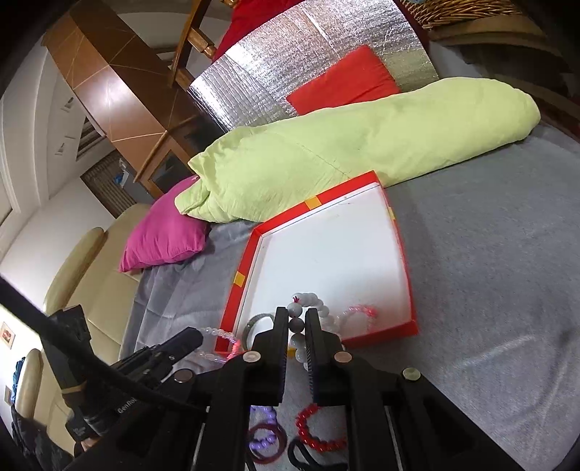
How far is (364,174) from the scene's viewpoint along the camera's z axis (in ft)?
1.099

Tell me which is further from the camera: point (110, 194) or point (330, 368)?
point (110, 194)

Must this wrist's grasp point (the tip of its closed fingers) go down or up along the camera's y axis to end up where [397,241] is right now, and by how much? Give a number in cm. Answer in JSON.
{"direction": "up", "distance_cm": 5.3}

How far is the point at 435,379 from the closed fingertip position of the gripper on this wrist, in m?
0.129

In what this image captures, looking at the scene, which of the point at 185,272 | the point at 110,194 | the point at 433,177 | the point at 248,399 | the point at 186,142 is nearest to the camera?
the point at 248,399

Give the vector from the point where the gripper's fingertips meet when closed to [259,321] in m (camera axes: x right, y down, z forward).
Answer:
(-0.051, 0.059, 0.178)

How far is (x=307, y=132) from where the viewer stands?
1.186ft

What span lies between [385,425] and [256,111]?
107.4 centimetres

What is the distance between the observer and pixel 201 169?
0.507m

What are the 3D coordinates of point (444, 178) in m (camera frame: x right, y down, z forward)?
(0.227, -0.115, 0.265)

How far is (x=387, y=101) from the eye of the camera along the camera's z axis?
1.026 feet

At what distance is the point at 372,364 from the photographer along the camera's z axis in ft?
0.579

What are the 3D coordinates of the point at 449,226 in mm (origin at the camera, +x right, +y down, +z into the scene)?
(184, -34, 215)

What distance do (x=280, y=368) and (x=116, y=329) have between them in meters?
0.819

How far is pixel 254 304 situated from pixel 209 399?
0.279 metres

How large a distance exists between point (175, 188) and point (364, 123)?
2.286ft

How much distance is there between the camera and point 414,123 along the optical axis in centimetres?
26.6

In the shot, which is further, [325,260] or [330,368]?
[325,260]

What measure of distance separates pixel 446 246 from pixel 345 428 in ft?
0.688

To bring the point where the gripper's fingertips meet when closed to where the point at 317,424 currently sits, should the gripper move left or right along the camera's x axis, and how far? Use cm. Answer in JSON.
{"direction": "right", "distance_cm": 2.1}

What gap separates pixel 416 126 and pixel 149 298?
2.850 ft

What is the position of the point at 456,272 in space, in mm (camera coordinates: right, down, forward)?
(162, 17, 178)

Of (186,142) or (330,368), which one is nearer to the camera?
(330,368)

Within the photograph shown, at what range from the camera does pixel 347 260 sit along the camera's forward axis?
0.908ft

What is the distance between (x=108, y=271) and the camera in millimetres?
689

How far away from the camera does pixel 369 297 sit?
0.733 ft

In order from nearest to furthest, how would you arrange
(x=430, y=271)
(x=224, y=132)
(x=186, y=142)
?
(x=430, y=271) → (x=186, y=142) → (x=224, y=132)
